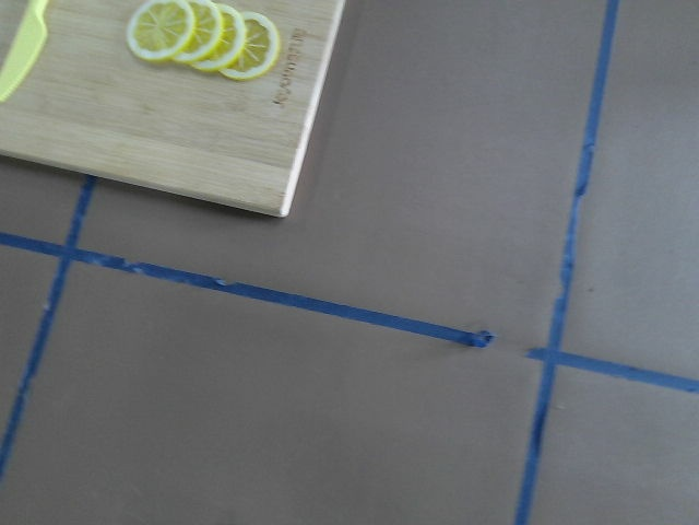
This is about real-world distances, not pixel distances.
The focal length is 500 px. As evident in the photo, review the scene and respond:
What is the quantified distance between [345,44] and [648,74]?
0.852 feet

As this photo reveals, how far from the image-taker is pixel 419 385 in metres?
0.39

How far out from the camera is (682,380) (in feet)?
1.29

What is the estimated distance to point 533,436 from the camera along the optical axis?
0.39m

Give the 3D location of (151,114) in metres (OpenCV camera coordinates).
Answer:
(-0.162, -0.119, 0.409)

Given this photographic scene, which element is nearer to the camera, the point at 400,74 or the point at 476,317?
the point at 476,317

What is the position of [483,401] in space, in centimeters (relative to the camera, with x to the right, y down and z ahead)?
(10.2, 10.9, 39.0)

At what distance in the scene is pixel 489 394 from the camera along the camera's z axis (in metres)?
0.39

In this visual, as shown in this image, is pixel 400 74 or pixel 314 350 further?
pixel 400 74

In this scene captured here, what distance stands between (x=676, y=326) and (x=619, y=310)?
0.151 feet

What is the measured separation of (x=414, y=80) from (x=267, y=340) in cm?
25.0

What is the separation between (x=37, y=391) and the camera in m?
0.39

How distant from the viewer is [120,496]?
0.38 metres

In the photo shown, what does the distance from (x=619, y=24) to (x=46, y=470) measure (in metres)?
0.59

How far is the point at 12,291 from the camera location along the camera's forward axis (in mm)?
406

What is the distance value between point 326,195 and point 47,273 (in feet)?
0.77

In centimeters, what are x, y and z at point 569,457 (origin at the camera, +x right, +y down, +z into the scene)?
(16.7, 15.0, 38.4)

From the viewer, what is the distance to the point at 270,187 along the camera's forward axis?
39.9 centimetres

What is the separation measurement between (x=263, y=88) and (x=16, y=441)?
338mm

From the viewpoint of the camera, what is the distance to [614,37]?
1.426 feet
